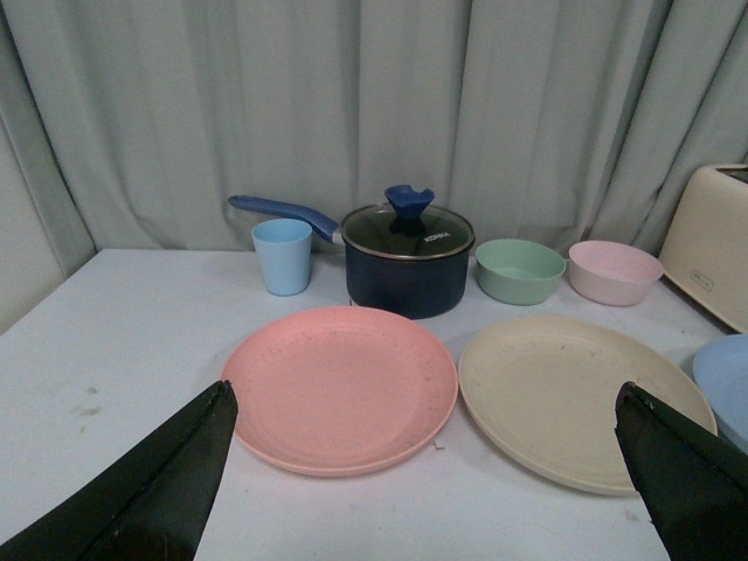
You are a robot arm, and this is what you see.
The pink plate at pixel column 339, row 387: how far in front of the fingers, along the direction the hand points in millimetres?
Around 273 millimetres
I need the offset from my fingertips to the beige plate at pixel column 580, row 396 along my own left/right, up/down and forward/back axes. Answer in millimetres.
192 millimetres right; 249 millimetres down; 261 millimetres forward
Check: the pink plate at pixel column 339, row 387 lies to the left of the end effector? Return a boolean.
True
